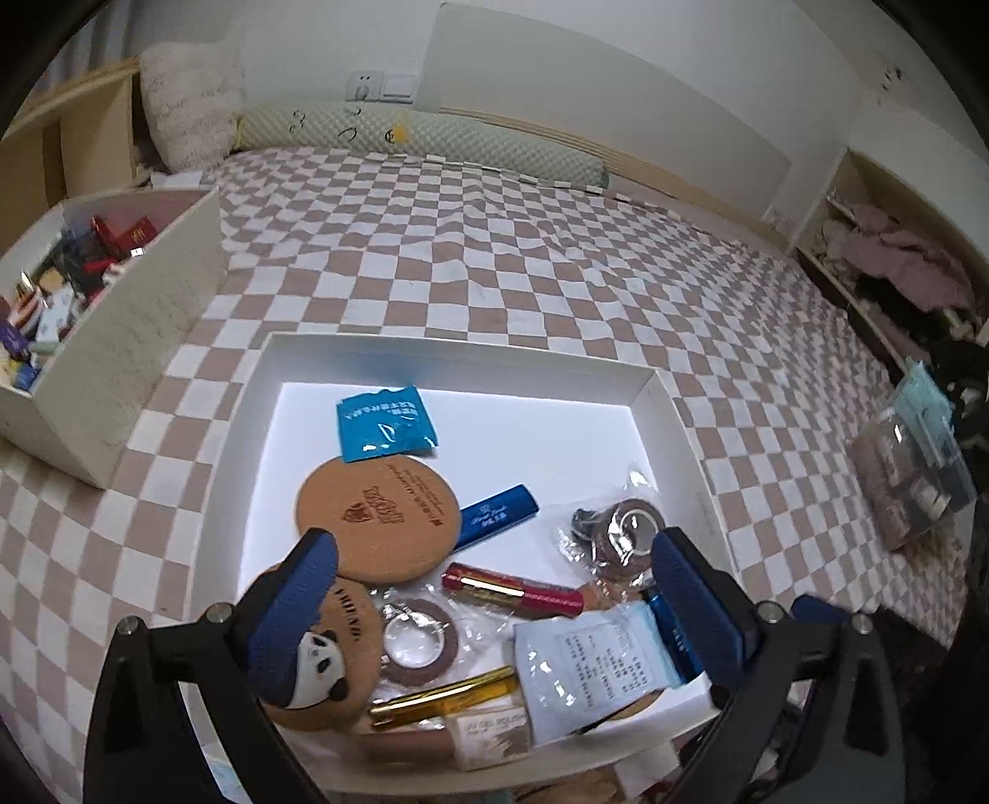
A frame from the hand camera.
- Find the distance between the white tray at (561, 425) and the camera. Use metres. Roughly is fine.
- I'd say 0.31 metres.
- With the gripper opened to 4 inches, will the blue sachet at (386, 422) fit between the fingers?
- yes
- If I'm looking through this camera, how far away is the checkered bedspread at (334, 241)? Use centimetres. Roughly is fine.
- Looks like 40 centimetres.
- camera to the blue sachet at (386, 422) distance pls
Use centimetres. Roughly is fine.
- Looks like 25 centimetres.
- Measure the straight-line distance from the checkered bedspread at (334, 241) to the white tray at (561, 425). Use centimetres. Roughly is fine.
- It comes to 35 centimetres.
